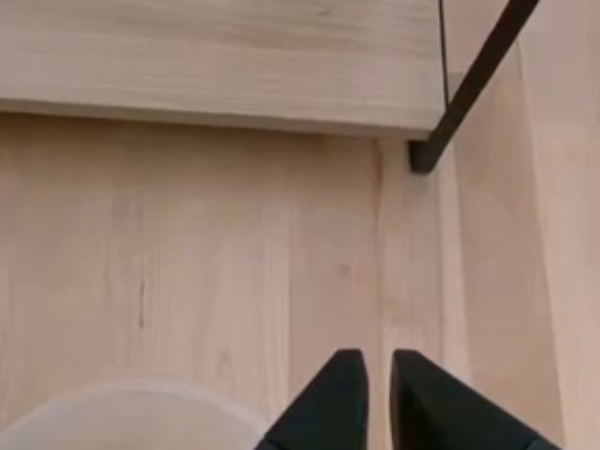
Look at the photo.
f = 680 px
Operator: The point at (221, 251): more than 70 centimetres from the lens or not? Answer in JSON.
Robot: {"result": false}
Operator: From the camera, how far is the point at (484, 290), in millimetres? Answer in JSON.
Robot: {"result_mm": 361}
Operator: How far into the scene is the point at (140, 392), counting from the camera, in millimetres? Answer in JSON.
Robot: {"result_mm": 283}
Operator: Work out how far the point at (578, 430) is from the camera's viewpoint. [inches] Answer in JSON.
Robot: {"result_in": 13.2}
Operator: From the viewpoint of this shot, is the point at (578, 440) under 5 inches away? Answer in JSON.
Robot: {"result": false}
